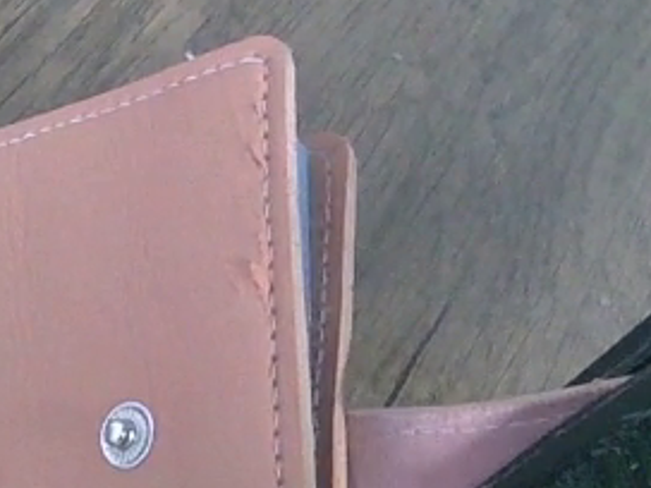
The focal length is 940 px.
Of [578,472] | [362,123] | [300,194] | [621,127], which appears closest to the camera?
[578,472]

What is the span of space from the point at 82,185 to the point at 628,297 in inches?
5.24

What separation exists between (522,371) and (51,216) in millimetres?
108

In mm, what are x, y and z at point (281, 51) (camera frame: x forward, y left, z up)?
(128, 6, 26)

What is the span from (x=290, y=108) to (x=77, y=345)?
0.146ft

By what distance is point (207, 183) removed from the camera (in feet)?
0.418

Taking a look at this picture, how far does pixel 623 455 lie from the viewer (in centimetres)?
10.2

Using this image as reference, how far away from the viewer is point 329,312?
0.128m

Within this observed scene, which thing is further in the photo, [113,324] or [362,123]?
[362,123]

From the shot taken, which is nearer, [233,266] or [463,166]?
[233,266]

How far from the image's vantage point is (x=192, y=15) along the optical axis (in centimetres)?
20.0

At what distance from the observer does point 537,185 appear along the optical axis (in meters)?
0.220

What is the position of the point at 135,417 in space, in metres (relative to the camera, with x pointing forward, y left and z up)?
(0.122, 0.025, -0.023)

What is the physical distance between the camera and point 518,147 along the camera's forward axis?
22.1cm

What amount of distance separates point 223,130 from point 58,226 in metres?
0.031

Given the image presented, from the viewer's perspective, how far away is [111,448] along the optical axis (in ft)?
0.403

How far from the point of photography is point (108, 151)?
0.450ft

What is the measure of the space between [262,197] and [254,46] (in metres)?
0.022

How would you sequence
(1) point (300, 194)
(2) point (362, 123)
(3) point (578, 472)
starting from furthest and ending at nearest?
1. (2) point (362, 123)
2. (1) point (300, 194)
3. (3) point (578, 472)

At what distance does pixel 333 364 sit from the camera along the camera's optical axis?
4.90 inches

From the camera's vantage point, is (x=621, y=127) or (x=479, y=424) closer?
(x=479, y=424)

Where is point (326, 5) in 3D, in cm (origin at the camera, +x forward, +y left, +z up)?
(21.4, 0.0, 5.3)
